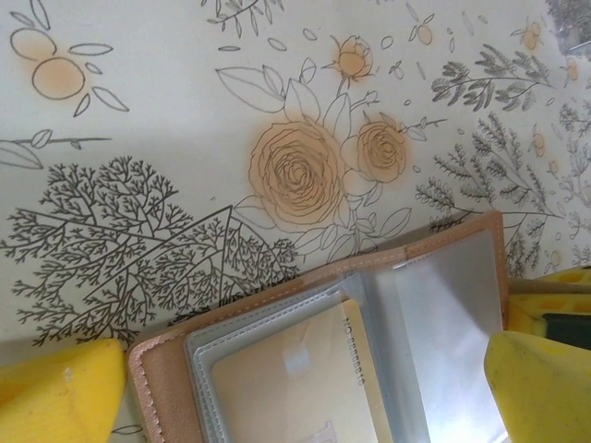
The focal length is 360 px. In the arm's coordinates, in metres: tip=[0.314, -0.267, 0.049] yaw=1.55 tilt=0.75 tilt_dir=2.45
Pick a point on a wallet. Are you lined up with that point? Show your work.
Wallet: pixel (364, 350)
Going straight down, the gripper lands at: (259, 334)
Offset right in the picture ~ 0.044 m
Offset up in the picture ~ -0.011 m
Picture right, in the arm's axes = (cos(yaw), sin(yaw)) = (cos(1.55), sin(1.55)) = (0.021, 1.000)
Picture up, in the arm's axes = (-sin(yaw), cos(yaw)) = (-1.000, 0.021)
Move = offset right * picture right + offset up * picture up = 0.044 * (0.021, 1.000) + (-0.011) * (-1.000, 0.021) = (0.012, 0.044) m
Goal = tip + move = (0.314, -0.267) + (0.012, 0.044) = (0.326, -0.223) m
Distance to move = sqrt(0.012**2 + 0.044**2) = 0.046 m
Lined up (within 0.02 m)? 0.046 >= 0.02, so no
